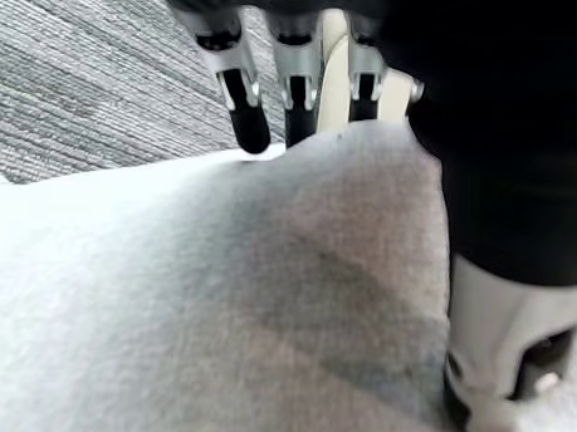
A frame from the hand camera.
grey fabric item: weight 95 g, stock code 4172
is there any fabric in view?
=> yes, there is
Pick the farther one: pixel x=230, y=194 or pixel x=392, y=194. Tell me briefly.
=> Pixel x=230, y=194 lies farther out.
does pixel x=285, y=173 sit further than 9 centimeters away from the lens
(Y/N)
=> Y
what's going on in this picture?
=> a black and silver robot hand is up close against some light grey fabric, with a streaky grey carpet-like surface behind it.
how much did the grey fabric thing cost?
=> can't tell from the photo
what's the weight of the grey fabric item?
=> 95 g
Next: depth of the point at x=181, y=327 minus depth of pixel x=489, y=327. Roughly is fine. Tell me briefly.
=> By about 4 centimeters.
